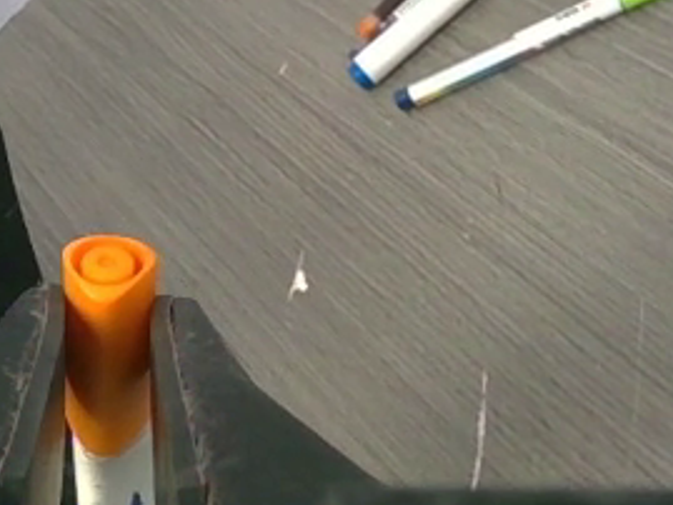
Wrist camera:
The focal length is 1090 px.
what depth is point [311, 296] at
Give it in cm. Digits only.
47.8

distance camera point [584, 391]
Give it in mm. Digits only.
408

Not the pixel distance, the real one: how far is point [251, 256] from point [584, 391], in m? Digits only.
0.163

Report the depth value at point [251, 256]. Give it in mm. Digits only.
502

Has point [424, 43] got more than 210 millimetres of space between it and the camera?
Yes

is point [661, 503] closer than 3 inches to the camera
Yes

